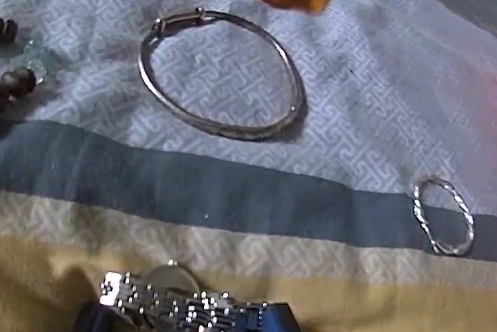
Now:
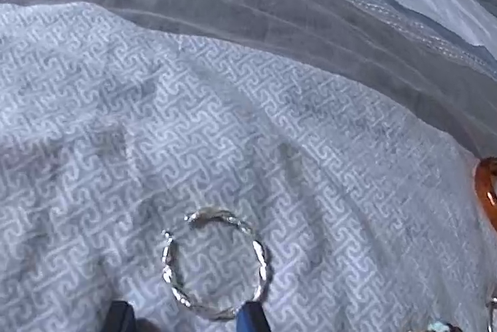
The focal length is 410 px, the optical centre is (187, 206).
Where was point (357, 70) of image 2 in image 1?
out of view
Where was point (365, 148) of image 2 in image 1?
out of view
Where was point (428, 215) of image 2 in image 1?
out of view
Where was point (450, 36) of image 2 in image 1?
out of view
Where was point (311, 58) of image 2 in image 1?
out of view
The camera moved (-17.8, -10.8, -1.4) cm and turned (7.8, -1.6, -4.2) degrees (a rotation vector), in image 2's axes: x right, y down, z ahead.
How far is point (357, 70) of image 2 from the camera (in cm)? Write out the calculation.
Match in image 1: out of view, so can't triangulate
Estimated depth ≈ 22.9 cm
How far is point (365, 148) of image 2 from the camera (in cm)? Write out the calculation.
Match in image 1: out of view, so can't triangulate
Estimated depth ≈ 20.4 cm
